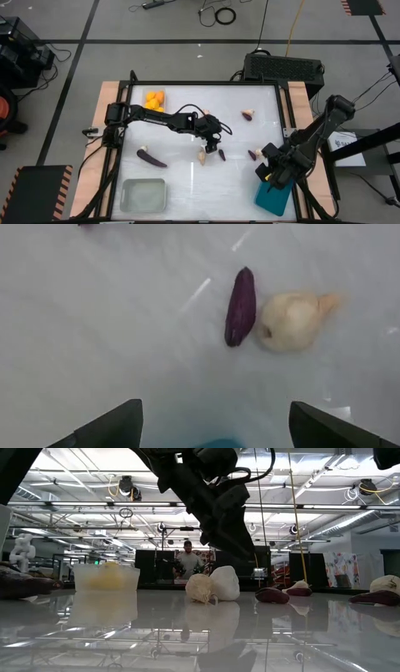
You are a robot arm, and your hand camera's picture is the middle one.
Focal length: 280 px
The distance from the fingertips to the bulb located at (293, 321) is 0.091 meters.
